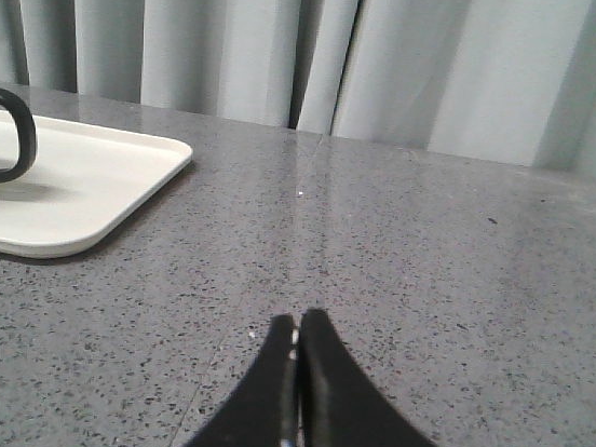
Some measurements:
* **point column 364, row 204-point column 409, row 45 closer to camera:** Point column 364, row 204.
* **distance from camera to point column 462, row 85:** 60.5cm.
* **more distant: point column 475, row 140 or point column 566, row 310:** Point column 475, row 140.
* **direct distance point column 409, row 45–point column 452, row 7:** 5.9cm.
